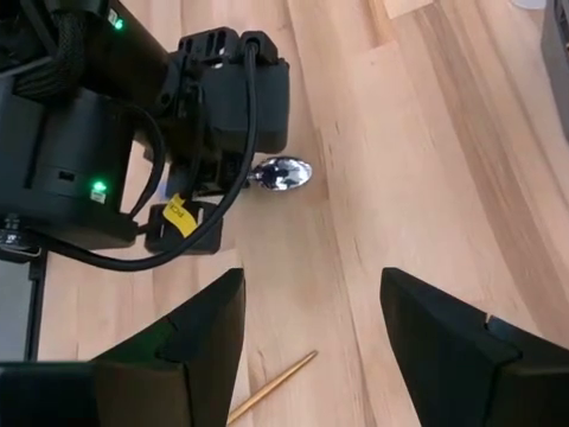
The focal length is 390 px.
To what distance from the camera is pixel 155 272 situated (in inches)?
14.73

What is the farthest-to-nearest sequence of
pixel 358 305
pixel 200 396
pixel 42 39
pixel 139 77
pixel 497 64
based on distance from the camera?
pixel 497 64, pixel 358 305, pixel 139 77, pixel 42 39, pixel 200 396

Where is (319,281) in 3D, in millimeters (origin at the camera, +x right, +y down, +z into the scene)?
(28, 55, 312)

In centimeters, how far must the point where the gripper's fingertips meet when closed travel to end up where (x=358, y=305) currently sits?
19.8

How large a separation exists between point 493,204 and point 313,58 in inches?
8.73

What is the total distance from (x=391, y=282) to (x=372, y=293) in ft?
0.67

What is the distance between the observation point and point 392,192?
1.029 ft

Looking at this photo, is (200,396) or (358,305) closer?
(200,396)

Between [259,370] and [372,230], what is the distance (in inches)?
5.68

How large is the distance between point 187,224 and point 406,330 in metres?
0.18

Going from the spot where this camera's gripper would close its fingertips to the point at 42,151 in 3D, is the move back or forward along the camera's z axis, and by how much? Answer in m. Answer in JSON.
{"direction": "forward", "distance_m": 0.054}

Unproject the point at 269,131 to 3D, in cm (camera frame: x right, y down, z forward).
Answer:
(-0.9, -5.1, 24.0)

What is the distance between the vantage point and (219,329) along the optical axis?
0.07 metres

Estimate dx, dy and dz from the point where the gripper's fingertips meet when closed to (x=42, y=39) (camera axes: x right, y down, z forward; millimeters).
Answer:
(-108, -89, 44)

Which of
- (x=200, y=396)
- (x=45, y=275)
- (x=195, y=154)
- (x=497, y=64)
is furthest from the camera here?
(x=45, y=275)

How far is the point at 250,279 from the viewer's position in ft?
1.10

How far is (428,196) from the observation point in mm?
302

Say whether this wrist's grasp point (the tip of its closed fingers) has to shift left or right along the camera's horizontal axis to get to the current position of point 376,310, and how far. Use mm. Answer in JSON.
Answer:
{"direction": "right", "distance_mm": 59}

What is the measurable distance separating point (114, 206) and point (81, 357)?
0.876 ft

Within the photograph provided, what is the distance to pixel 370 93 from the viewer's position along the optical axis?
0.35 metres

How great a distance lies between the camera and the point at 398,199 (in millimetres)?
310

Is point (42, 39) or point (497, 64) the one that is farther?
point (497, 64)

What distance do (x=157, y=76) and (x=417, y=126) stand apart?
0.21m

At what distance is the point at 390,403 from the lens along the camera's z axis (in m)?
0.26

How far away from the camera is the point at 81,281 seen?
0.41 metres

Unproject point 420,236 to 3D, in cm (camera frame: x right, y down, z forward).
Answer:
(10.4, 1.8, 29.4)

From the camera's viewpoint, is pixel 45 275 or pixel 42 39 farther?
pixel 45 275
